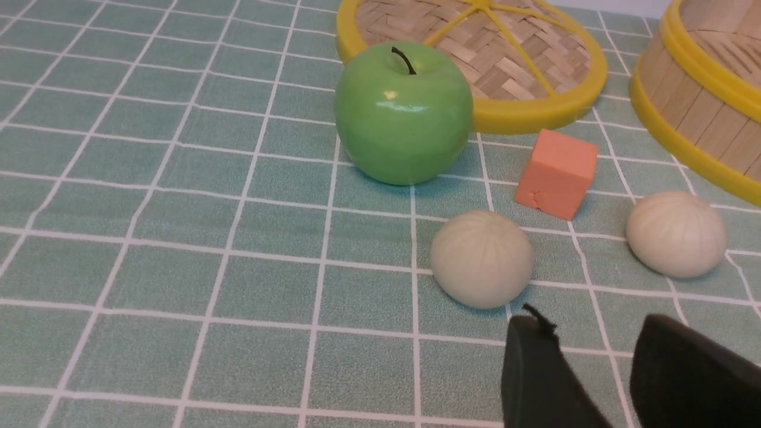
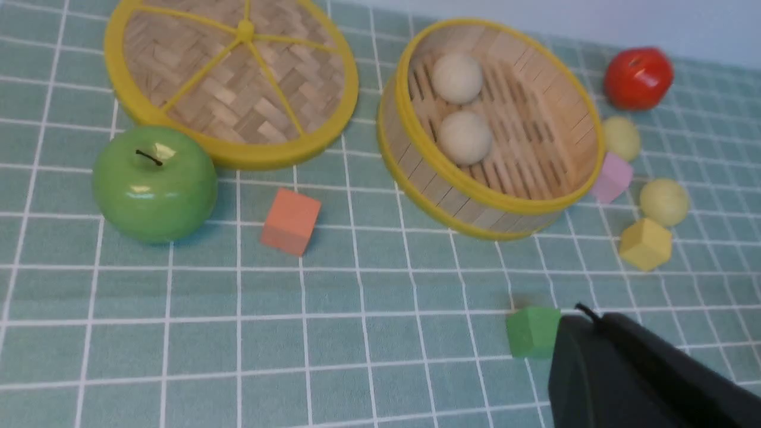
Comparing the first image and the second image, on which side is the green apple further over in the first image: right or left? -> Right.
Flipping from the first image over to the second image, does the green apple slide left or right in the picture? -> Left.
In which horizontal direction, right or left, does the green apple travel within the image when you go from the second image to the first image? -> Right.
